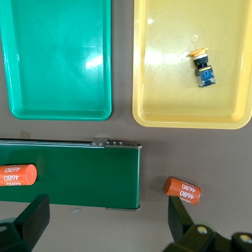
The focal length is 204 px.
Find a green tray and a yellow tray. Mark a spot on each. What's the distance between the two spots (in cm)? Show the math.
Green tray: pixel (55, 113), depth ≈ 50.1 cm
Yellow tray: pixel (191, 122), depth ≈ 46.4 cm
Difference in the image plane ≈ 32.4 cm
Depth difference = 50.1 - 46.4 = 3.7 cm
Total distance = sqrt(difference in the image plane^2 + depth difference^2) = sqrt(32.4^2 + 3.7^2) = 32.6 cm
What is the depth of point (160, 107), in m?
0.48
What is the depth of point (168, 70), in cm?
46.3
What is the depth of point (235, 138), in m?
0.48
